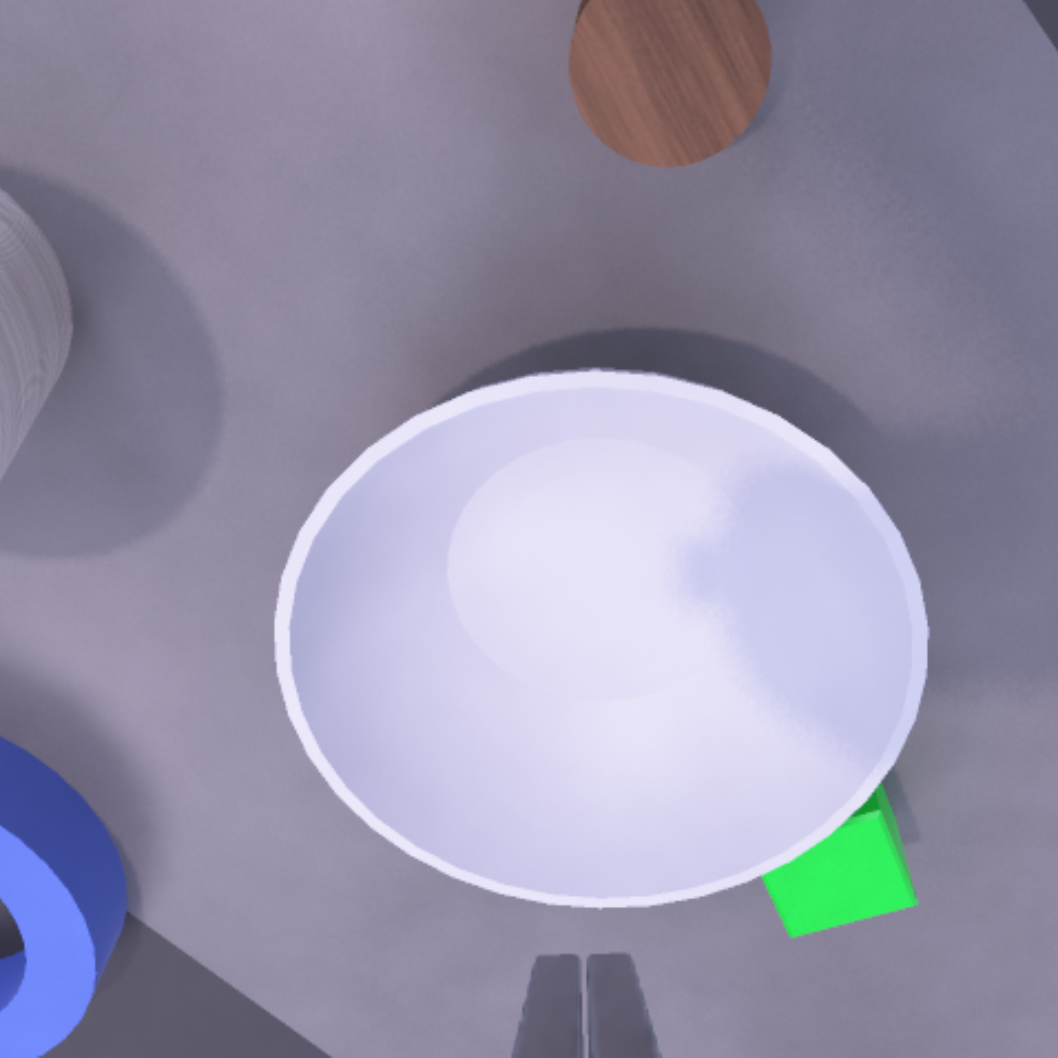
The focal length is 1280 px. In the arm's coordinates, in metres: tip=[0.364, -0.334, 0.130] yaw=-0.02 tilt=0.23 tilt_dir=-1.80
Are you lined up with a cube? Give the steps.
Cube: at (846, 873)
Going straight down, the gripper lands at: (603, 446)
Gap right in the picture ≈ 0.055 m
Gap up in the picture ≈ -0.095 m
Picture right, in the arm's axes = (cos(yaw), sin(yaw)) = (cos(-0.02), sin(-0.02)) = (1.000, -0.020)
Picture up, in the arm's axes = (-sin(yaw), cos(yaw)) = (0.020, 1.000)
Move = gap right × picture right + gap up × picture up = 0.055 × (1.000, -0.020) + (-0.095) × (0.020, 1.000) = (0.053, -0.096) m
Target = tip + move = (0.364, -0.334) + (0.053, -0.096) = (0.417, -0.430) m
Length of the move = √(0.053² + (-0.096)²) = 0.110 m
Lined up (within 0.02 m)? 0.110 ≥ 0.02, so no
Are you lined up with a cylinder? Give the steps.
Cylinder: at (669, 74)
Going straight down, the gripper lands at: (603, 446)
Gap right in the picture ≈ 0.012 m
Gap up in the picture ≈ 0.080 m
Picture right, in the arm's axes = (cos(yaw), sin(yaw)) = (cos(-0.02), sin(-0.02)) = (1.000, -0.020)
Picture up, in the arm's axes = (-sin(yaw), cos(yaw)) = (0.020, 1.000)
Move = gap right × picture right + gap up × picture up = 0.012 × (1.000, -0.020) + 0.080 × (0.020, 1.000) = (0.014, 0.080) m
Target = tip + move = (0.364, -0.334) + (0.014, 0.080) = (0.378, -0.254) m
Length of the move = √(0.014² + 0.080²) = 0.081 m
Lined up (within 0.02 m)? 0.081 ≥ 0.02, so no
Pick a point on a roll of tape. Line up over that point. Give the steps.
Roll of tape: at (18, 855)
Going straight down, the gripper lands at: (603, 446)
Gap right in the picture ≈ -0.143 m
Gap up in the picture ≈ -0.099 m
Picture right, in the arm's axes = (cos(yaw), sin(yaw)) = (cos(-0.02), sin(-0.02)) = (1.000, -0.020)
Picture up, in the arm's axes = (-sin(yaw), cos(yaw)) = (0.020, 1.000)
Move = gap right × picture right + gap up × picture up = -0.143 × (1.000, -0.020) + (-0.099) × (0.020, 1.000) = (-0.145, -0.096) m
Target = tip + move = (0.364, -0.334) + (-0.145, -0.096) = (0.219, -0.430) m
Length of the move = √((-0.145)² + (-0.096)²) = 0.174 m
Lined up before moving (within 0.02 m)? 0.174 ≥ 0.02, so no
